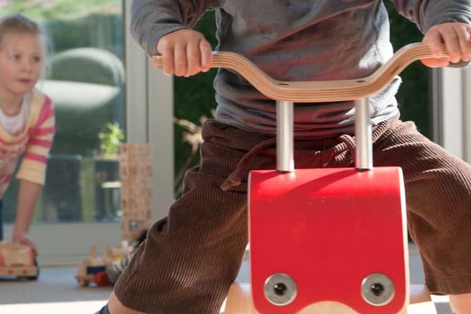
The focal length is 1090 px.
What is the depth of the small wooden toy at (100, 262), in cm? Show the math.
Opposite edges: (122, 242), (90, 286)
True span ≈ 12.9 cm
Apparent span = √((122 - 90)² + (286 - 242)²) = 54 px
Depth = focal length · true span / apparent span = 1090 · 12.9 / 54 = 260.4 cm
